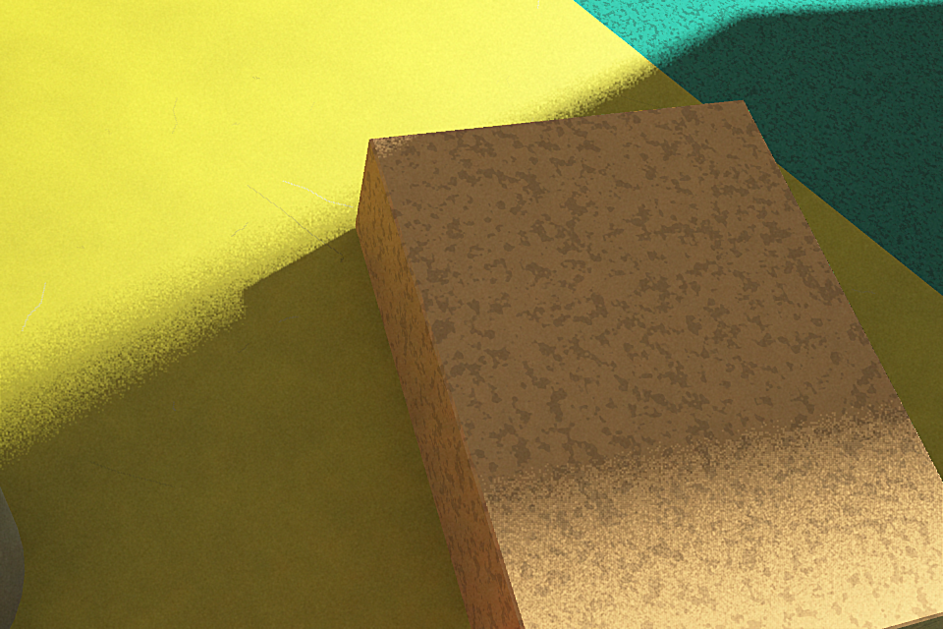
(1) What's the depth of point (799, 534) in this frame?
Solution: Roughly 11.4 inches from the viewpoint.
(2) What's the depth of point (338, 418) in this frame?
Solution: Roughly 13.2 inches from the viewpoint.
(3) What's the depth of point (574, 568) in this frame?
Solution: Roughly 10.8 inches from the viewpoint.
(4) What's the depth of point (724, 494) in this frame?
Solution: Roughly 11.5 inches from the viewpoint.
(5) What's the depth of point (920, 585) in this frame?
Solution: Roughly 11.4 inches from the viewpoint.
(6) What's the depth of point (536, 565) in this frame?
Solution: Roughly 10.7 inches from the viewpoint.
